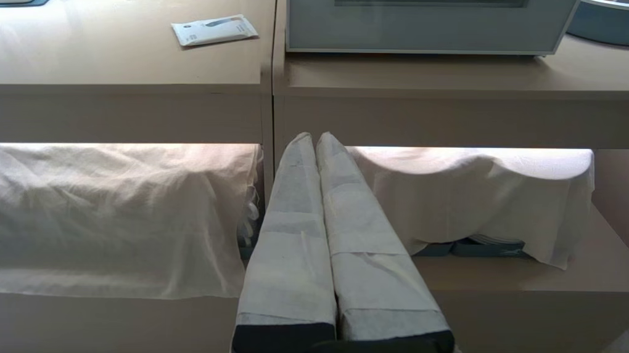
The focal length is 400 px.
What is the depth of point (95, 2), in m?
0.759
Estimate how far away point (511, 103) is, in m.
0.532
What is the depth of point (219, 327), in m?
0.963
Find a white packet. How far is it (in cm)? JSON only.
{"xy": [226, 28], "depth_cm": 64.3}
